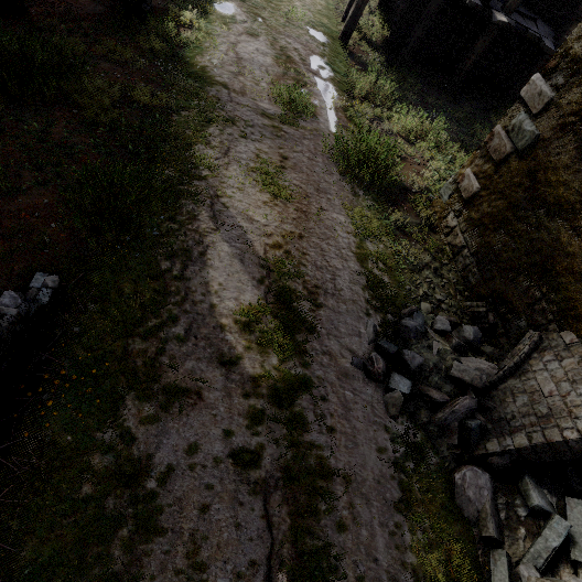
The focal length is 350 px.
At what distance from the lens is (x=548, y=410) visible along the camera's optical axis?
4526 millimetres

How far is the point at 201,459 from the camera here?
3629 mm

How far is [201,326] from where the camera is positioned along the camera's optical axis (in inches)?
181

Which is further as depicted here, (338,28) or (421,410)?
(338,28)

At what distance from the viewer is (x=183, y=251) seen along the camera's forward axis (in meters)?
5.32

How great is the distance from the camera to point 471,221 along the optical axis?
23.8 feet

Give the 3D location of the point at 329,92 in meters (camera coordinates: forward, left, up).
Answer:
(10.80, -1.11, 5.84)

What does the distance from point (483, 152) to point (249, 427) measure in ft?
22.4

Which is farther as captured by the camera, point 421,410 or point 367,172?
point 367,172

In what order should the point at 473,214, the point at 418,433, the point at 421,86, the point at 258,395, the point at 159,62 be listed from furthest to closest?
the point at 421,86
the point at 159,62
the point at 473,214
the point at 418,433
the point at 258,395

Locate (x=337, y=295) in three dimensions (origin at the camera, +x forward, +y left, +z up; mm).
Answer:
(5706, -747, -94)

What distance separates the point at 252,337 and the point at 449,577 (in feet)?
11.4

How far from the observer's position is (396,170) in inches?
351

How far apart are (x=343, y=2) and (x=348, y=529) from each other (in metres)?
20.7

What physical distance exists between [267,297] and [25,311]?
2.97 m

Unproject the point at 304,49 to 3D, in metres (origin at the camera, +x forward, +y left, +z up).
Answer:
(12.24, -0.44, 8.02)

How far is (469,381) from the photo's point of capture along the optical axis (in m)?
5.00

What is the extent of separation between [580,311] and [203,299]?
17.4 ft

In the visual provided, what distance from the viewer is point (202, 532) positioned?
3.23 metres

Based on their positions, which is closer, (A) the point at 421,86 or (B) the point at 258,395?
(B) the point at 258,395

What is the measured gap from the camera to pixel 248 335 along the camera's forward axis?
4.78 metres

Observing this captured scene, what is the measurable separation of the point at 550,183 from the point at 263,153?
5.24m

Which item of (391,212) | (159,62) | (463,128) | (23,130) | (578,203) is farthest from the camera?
(463,128)
